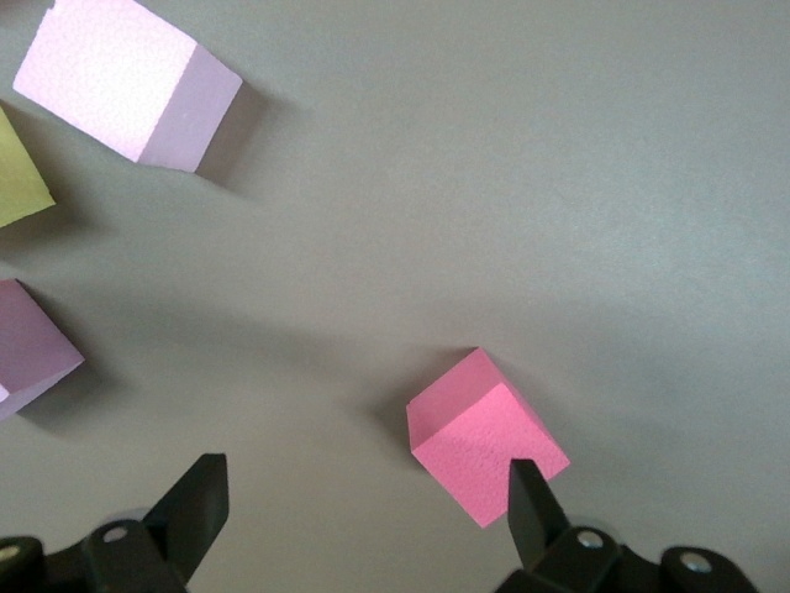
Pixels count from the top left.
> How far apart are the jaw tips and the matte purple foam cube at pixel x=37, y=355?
21.8 centimetres
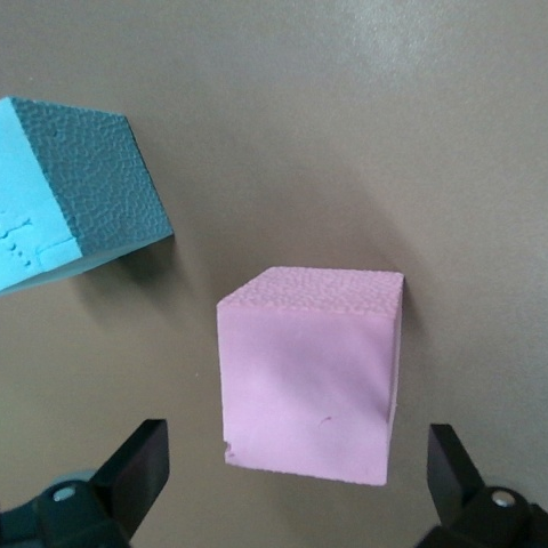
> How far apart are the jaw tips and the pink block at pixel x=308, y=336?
4.9 centimetres
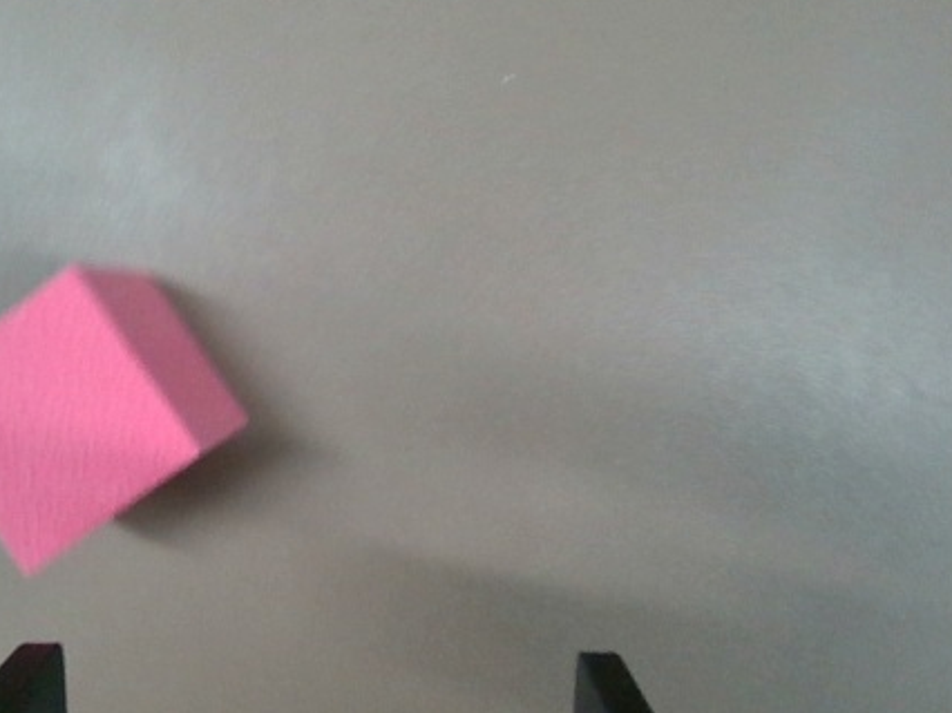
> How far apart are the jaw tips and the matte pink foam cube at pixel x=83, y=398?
10.7 centimetres
